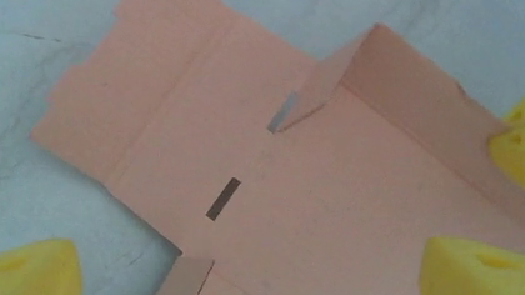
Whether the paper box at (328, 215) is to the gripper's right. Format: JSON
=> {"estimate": true}
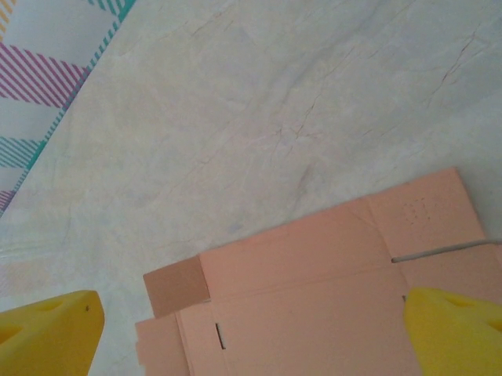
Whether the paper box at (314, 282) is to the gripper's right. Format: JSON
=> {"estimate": true}
